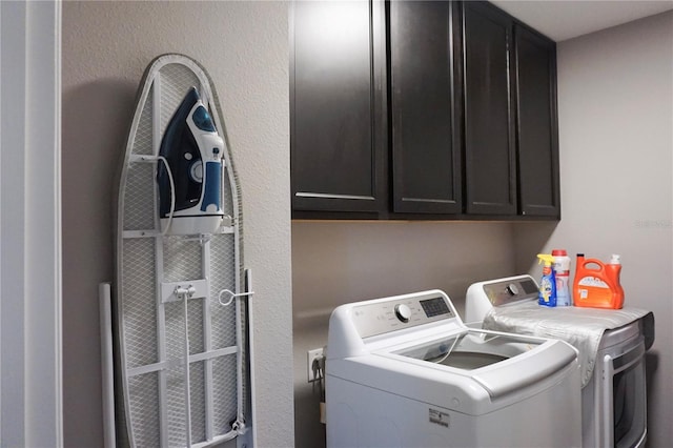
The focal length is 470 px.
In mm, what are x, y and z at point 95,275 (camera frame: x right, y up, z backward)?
(-464, -98, -898)

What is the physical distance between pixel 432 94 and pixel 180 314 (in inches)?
49.2

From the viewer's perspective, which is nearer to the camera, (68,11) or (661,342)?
(68,11)

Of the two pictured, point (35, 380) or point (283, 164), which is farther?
point (283, 164)

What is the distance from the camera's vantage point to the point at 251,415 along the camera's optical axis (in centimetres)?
110

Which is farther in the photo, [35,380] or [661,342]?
[661,342]

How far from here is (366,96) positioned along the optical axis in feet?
5.04

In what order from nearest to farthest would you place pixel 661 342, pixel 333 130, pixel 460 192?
pixel 333 130, pixel 460 192, pixel 661 342

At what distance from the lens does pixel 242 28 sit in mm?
1148

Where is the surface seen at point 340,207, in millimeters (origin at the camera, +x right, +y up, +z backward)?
(11, 50, -1441)

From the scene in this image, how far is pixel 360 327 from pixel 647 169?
5.75 feet

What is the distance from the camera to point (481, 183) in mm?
1999

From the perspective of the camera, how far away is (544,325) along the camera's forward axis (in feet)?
5.88

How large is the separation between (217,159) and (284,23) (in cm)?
52

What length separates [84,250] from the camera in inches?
34.8

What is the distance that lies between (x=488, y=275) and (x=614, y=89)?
115 centimetres

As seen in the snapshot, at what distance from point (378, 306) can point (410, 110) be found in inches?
27.6

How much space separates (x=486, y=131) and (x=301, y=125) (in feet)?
3.38

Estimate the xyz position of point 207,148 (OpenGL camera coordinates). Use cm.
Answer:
(-26, 15, -94)

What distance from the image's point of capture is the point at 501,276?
2719mm

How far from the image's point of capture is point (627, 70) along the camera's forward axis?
7.64 feet

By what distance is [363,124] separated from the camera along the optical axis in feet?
5.00

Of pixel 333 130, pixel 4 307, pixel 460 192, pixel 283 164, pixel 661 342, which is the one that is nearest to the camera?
pixel 4 307
